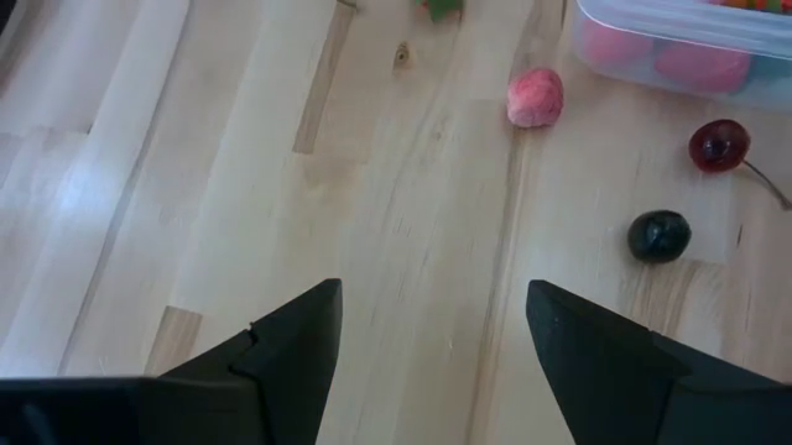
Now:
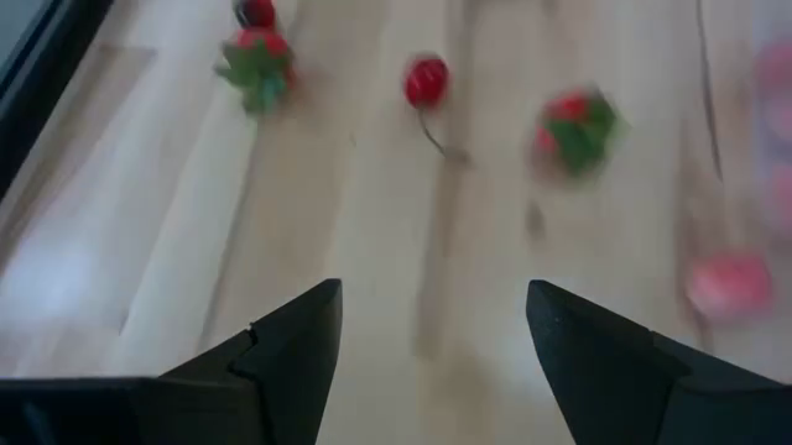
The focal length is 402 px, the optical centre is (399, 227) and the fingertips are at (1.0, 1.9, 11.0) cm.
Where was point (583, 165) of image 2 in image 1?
[439, 10]
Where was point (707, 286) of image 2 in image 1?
[512, 93]
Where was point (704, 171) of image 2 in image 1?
[550, 23]
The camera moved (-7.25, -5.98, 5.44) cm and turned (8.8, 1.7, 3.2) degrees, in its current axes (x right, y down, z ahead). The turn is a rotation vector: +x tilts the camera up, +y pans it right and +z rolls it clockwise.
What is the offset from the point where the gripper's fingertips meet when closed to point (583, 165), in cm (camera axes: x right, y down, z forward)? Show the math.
In image 1: (439, 10)
Lens distortion: small
Corrected for the turn = (439, 10) rotated by (-8.8, -1.7, -3.2) degrees = (415, 83)
Shift in x = 415 - 583 = -168 px
Pixels from centre = 415 - 399 = 16 px
Depth = (focal length * move right - pixels from centre * move ahead) / shift = (402 * (-7.25) - 16 * 5.44) / (-168) = (-2914.5 - 87.04) / (-168) = -3001.54 / (-168) = 17.9 cm
Right of the camera = (x - centre x) * depth / focal length = (583 - 399) * 17.9 / 402 = 8.2 cm
Down from the camera = (y - centre y) * depth / focal length = (165 - 227) * 17.9 / 402 = -2.8 cm
Offset = (right, down, depth) - fingertips = (8.2, -2.8, 17.9) - (1.0, 1.9, 11.0) = (7.2, -4.7, 6.9) cm
Between the fingers? no
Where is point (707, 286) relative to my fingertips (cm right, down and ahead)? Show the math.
In image 1: (512, 93)
Lens distortion: small
Corrected for the turn = (512, 93) rotated by (-8.8, -1.7, -3.2) degrees = (490, 154)
Shift in x = 490 - 707 = -217 px
Pixels from centre = 490 - 399 = 91 px
Depth = (focal length * move right - pixels from centre * move ahead) / shift = (402 * (-7.25) - 91 * 5.44) / (-217) = (-2914.5 - 495.04) / (-217) = -3409.54 / (-217) = 15.7 cm
Right of the camera ≈ 12.2 cm
Down from the camera ≈ 2.3 cm
Offset = (right, down, depth) - fingertips = (12.2, 2.3, 15.7) - (1.0, 1.9, 11.0) = (11.2, 0.4, 4.7) cm
Between the fingers? no
